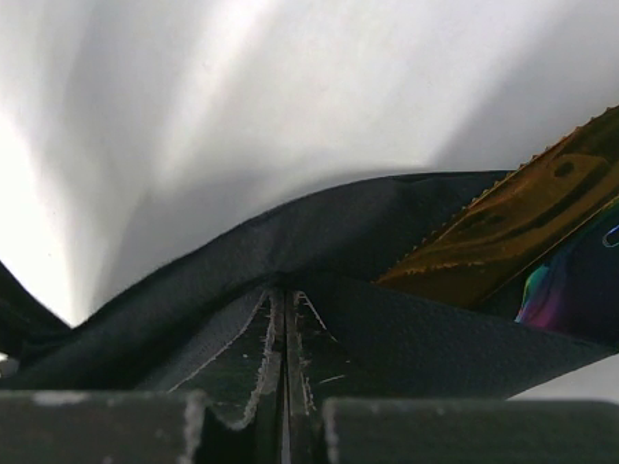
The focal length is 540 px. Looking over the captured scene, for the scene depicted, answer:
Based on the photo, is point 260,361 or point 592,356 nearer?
point 260,361

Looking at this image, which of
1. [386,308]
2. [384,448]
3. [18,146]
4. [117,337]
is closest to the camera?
[384,448]

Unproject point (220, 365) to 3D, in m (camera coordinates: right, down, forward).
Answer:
(-0.015, 0.023, 0.092)

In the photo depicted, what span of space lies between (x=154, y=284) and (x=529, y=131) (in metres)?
0.123

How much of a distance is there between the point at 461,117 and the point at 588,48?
2.7 centimetres

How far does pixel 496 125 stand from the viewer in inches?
4.68

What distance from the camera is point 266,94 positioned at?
0.144 m

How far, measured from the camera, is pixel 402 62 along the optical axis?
12.5 centimetres

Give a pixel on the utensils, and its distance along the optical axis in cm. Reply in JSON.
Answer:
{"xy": [586, 223], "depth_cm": 11.3}

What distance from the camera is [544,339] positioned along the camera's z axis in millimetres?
121

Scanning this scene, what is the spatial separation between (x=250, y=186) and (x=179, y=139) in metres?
0.028

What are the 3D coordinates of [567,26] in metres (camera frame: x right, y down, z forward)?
(0.051, -0.040, 0.107)

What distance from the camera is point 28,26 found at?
18.1 centimetres

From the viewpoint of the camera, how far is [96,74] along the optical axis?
0.172 meters

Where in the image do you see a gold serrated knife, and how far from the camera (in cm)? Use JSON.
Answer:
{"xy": [545, 202], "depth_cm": 11.5}

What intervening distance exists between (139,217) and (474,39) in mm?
120

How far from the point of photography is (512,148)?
4.67 inches

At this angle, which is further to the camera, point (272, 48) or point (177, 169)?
point (177, 169)

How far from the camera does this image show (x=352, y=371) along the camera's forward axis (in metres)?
0.090
